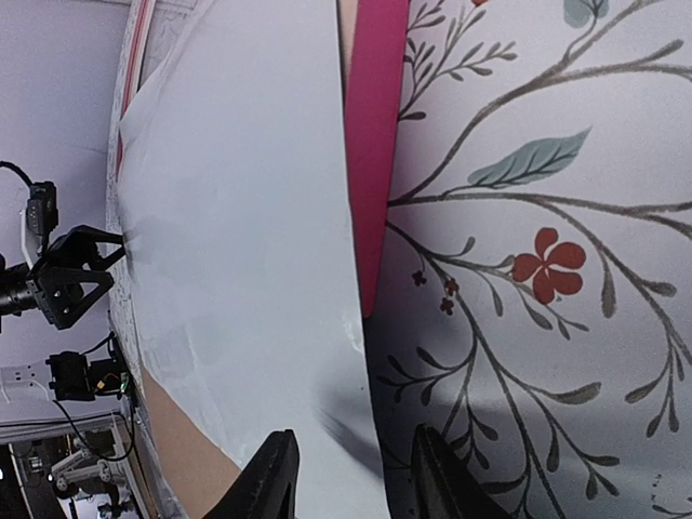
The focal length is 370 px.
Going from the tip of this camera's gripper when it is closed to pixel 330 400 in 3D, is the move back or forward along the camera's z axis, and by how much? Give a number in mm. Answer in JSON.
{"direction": "forward", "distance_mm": 23}

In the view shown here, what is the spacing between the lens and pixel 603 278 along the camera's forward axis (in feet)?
0.20

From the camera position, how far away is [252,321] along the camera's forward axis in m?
0.15

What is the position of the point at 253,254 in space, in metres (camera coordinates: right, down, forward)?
(-0.037, -0.001, 0.140)

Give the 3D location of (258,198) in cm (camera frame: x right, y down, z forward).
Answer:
(-3.2, -2.1, 13.0)

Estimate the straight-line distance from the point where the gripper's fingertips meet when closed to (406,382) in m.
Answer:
0.02

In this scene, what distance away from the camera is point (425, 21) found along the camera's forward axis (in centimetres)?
8.4

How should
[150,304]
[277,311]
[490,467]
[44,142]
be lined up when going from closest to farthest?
[490,467], [277,311], [150,304], [44,142]

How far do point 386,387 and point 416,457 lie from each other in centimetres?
2.4

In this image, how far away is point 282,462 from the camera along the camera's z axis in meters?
0.08

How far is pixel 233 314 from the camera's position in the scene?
0.535 ft

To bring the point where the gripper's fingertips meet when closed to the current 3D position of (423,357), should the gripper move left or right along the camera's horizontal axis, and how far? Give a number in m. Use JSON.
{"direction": "right", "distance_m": 0.019}

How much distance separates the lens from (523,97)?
2.71 inches

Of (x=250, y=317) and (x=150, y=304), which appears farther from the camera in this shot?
(x=150, y=304)

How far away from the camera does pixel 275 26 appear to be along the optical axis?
0.11 meters

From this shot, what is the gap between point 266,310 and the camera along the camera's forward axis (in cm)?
13.9

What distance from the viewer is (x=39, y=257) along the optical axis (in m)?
0.30

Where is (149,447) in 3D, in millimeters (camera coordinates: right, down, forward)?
(-336, 320, 505)

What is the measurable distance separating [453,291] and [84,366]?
0.69m

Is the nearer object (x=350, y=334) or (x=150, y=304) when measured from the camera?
(x=350, y=334)

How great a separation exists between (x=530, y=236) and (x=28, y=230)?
17.14 inches

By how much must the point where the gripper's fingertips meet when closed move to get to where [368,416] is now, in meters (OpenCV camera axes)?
(0.005, -0.005, 0.010)

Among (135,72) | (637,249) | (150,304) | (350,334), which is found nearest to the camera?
(637,249)

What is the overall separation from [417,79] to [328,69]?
0.079 ft

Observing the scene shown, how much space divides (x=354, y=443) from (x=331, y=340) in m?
0.04

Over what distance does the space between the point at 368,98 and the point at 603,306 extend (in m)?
0.07

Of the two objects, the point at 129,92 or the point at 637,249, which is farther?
the point at 129,92
